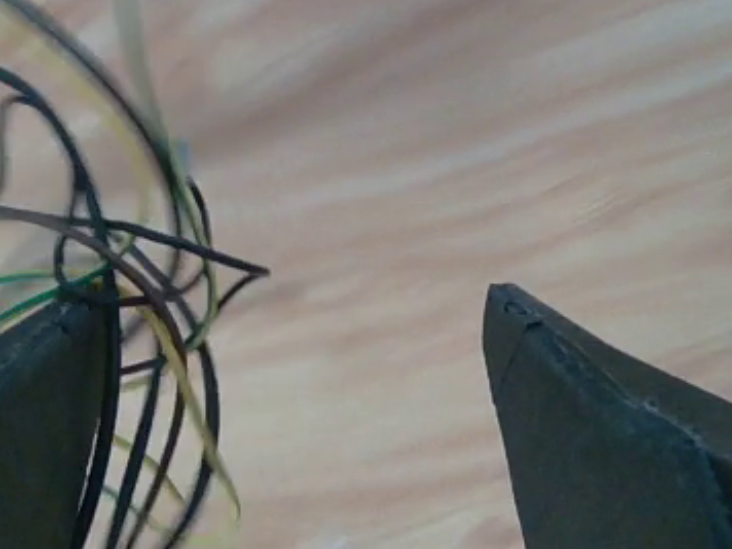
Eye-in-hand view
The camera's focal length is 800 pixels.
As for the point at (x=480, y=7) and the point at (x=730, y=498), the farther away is the point at (x=480, y=7).
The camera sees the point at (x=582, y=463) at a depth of 10.4 cm.
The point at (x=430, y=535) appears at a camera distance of 22.1 cm.
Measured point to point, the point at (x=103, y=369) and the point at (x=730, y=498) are 10.3 cm apart.
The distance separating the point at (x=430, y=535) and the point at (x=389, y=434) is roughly 2.8 cm.
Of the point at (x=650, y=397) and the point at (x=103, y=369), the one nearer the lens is the point at (x=650, y=397).
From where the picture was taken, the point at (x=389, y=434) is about 22.4 cm away.
